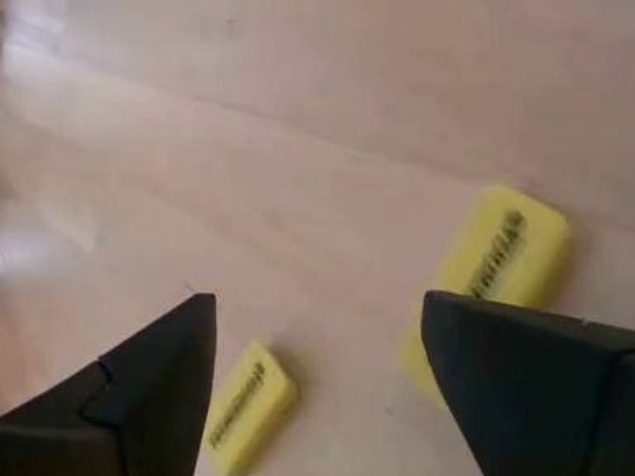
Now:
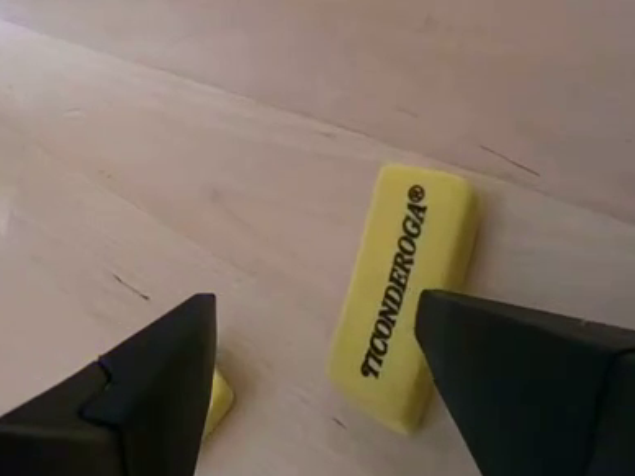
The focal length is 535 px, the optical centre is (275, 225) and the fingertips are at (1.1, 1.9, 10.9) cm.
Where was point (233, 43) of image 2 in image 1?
[282, 81]
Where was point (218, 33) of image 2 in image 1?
[268, 72]
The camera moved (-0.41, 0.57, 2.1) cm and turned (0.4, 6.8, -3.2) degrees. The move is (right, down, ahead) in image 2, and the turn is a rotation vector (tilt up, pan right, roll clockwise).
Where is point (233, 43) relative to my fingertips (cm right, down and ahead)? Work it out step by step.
Same point in image 1: (282, 81)
Lens distortion: small
Corrected for the turn = (282, 81) rotated by (-0.4, -6.8, 3.2) degrees = (226, 83)
Shift in y = 83 - 43 = 40 px
Pixels from centre = 83 - 225 = -142 px
Depth = (focal length × move down - pixels from centre × move ahead) / shift = (535 × 0.57 - (-142) × 2.1) / 40 = (304.95 - (-298.2)) / 40 = 603.15 / 40 = 15.1 cm
Right of the camera = (x - centre x) × depth / focal length = (233 - 275) × 15.1 / 535 = -1.2 cm
Down from the camera = (y - centre y) × depth / focal length = (43 - 225) × 15.1 / 535 = -5.1 cm
From the fingertips = (right, down, depth) - fingertips = (-1.2, -5.1, 15.1) - (1.1, 1.9, 10.9) = (-2.3, -7.0, 4.2) cm
Would the fingertips close on that exact spot? no
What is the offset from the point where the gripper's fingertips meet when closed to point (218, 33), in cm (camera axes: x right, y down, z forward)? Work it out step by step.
Same point in image 1: (268, 72)
Lens distortion: small
Corrected for the turn = (268, 72) rotated by (-0.4, -6.8, 3.2) degrees = (213, 73)
Shift in y = 73 - 33 = 40 px
Pixels from centre = 73 - 225 = -152 px
Depth = (focal length × move down - pixels from centre × move ahead) / shift = (535 × 0.57 - (-152) × 2.1) / 40 = (304.95 - (-319.2)) / 40 = 624.15 / 40 = 15.6 cm
Right of the camera = (x - centre x) × depth / focal length = (218 - 275) × 15.6 / 535 = -1.7 cm
Down from the camera = (y - centre y) × depth / focal length = (33 - 225) × 15.6 / 535 = -5.6 cm
From the fingertips = (right, down, depth) - fingertips = (-1.7, -5.6, 15.6) - (1.1, 1.9, 10.9) = (-2.8, -7.5, 4.7) cm
Would the fingertips close on that exact spot? no
